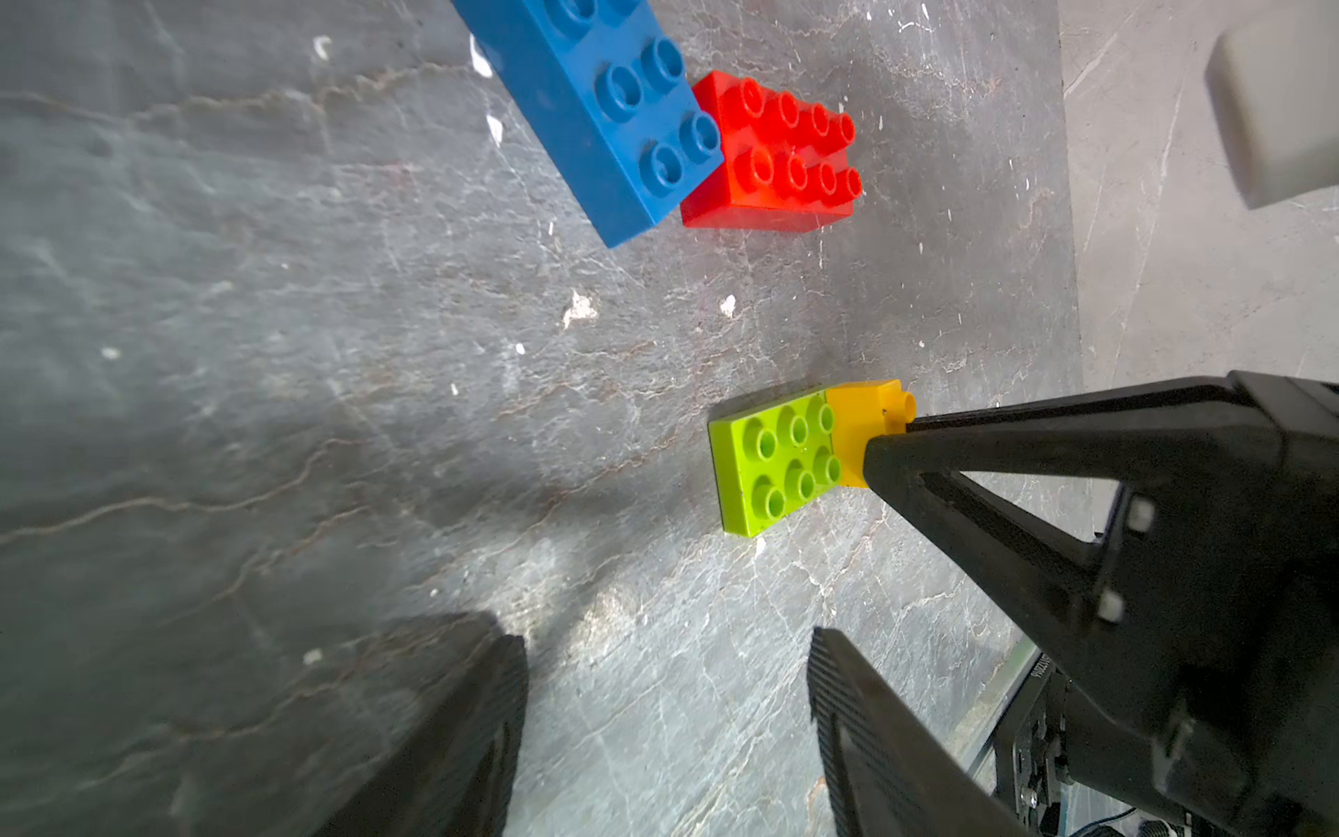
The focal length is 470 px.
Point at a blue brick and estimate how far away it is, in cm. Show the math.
Position in the image: (588, 62)
Opposite edges: (531, 127), (669, 39)
Size in the image = √((669 − 531)² + (127 − 39)²) = 164 px
True size ≈ 3.6 cm
Distance from the camera = focal length × true size / size in the image = 470 × 3.6 / 164 = 10.3 cm
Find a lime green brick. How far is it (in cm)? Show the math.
Position in the image: (778, 466)
Opposite edges: (761, 408), (790, 513)
Size in the image = √((790 − 761)² + (513 − 408)²) = 109 px
True size ≈ 3.1 cm
Distance from the camera = focal length × true size / size in the image = 470 × 3.1 / 109 = 13.4 cm
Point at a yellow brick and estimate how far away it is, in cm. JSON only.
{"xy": [872, 405], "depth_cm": 14.3}
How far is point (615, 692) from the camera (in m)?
0.11
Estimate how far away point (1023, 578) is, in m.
0.12
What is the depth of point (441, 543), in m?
0.09
